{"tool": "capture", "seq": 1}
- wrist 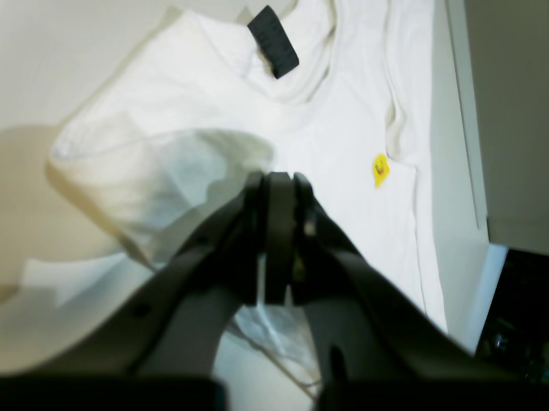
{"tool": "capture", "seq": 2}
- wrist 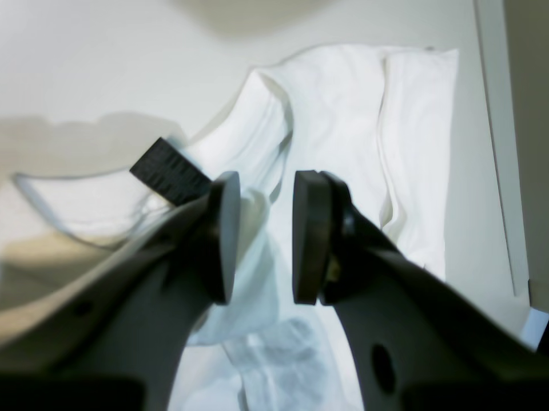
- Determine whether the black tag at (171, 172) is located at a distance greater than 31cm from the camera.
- No.
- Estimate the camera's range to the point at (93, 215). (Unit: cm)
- Approximately 13.2cm.
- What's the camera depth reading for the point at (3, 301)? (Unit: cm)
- Approximately 11.7cm.
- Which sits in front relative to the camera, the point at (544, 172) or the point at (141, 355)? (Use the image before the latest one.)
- The point at (141, 355).
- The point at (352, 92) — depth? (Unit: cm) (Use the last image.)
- Approximately 20.9cm.
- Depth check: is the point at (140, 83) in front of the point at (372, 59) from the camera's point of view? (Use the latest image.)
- Yes.
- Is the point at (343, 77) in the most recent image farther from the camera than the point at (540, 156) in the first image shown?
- No.
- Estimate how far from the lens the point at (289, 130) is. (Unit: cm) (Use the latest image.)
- Approximately 18.2cm.
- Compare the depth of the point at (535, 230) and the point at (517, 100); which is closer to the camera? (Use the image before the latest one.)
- The point at (517, 100).
